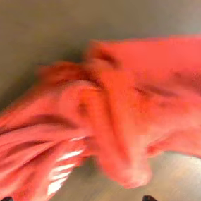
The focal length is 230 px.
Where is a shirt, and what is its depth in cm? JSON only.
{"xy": [136, 120], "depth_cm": 27.1}
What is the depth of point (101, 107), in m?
0.25
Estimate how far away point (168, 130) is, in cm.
29.8
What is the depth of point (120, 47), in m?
0.32
